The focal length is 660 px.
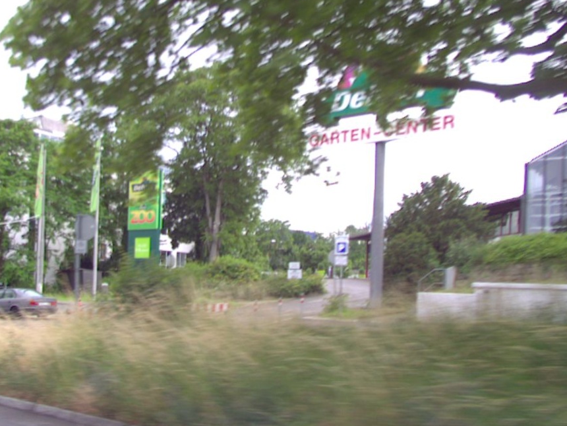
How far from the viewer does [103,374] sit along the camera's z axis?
7.52 metres

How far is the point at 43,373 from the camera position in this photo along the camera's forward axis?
8.32m

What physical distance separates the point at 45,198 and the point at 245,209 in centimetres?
1603

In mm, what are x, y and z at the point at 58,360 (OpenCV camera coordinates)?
(-3028, 1917, 8439)

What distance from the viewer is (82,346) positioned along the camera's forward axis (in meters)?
9.23

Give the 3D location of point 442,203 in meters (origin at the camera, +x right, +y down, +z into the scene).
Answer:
(7.90, -0.41, 34.96)

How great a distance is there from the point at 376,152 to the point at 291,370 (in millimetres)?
23129

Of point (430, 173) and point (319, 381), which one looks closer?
point (319, 381)

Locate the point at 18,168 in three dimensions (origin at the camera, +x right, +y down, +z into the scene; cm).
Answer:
(-1980, -332, 4769)

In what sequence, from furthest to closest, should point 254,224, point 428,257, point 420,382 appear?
point 254,224 → point 428,257 → point 420,382

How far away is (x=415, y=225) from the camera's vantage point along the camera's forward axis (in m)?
34.5

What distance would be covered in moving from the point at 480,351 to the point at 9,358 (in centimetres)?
630

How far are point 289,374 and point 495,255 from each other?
64.3ft

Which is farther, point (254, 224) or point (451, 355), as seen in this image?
point (254, 224)

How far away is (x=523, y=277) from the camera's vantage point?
24.0 m

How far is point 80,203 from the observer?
48.0m

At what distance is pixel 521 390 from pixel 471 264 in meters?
19.8

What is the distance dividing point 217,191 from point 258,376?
5023 cm

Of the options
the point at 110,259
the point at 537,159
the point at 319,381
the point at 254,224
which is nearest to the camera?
the point at 319,381

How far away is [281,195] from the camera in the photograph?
53894 mm

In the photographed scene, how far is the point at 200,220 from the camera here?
63.9 m

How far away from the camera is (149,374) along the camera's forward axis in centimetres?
748

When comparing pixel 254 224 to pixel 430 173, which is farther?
pixel 254 224
